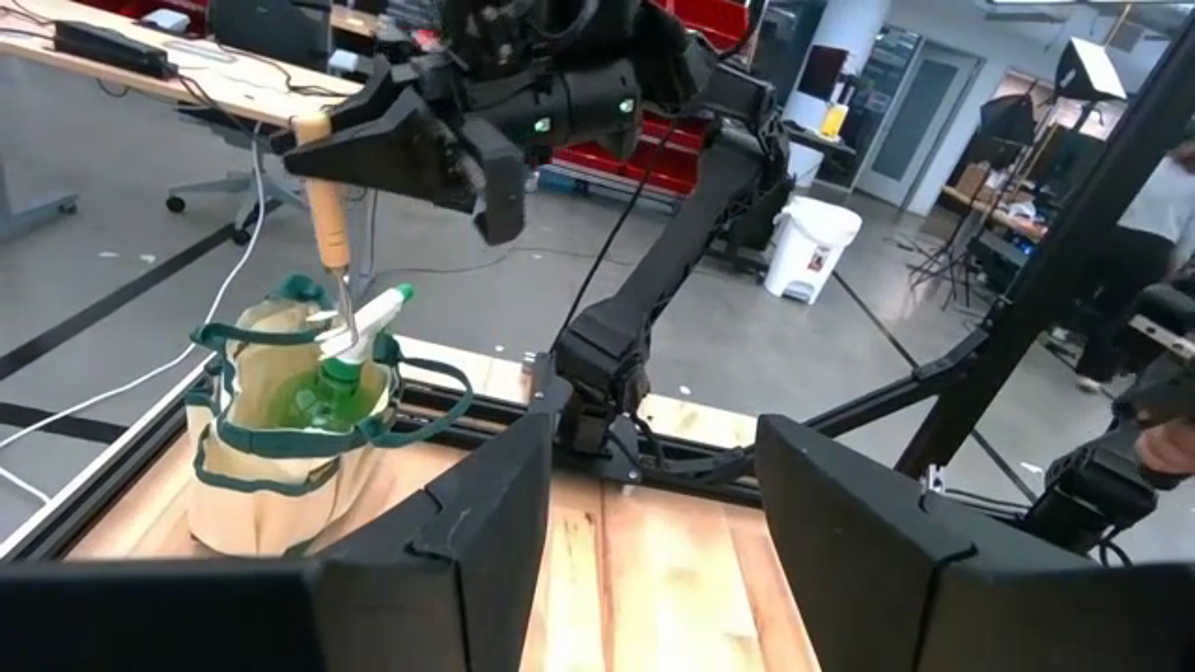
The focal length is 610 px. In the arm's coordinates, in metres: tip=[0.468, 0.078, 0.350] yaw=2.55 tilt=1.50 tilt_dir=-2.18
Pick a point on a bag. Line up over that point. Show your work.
Bag: at (281, 476)
Where the gripper would land: below the picture
Error right in the picture ≈ -0.165 m
Error up in the picture ≈ 0.224 m
Picture right, in the arm's axes = (cos(yaw), sin(yaw)) = (cos(2.55), sin(2.55)) = (-0.830, 0.558)
Picture up, in the arm's axes = (-sin(yaw), cos(yaw)) = (-0.558, -0.830)
Move = error right × picture right + error up × picture up = -0.165 × (-0.830, 0.558) + 0.224 × (-0.558, -0.830) = (0.012, -0.278) m
Target = tip + move = (0.468, 0.078) + (0.012, -0.278) = (0.480, -0.200) m
Distance to move = √(0.012² + (-0.278)²) = 0.278 m
Lined up before moving (within 0.02 m)? 0.278 ≥ 0.02, so no
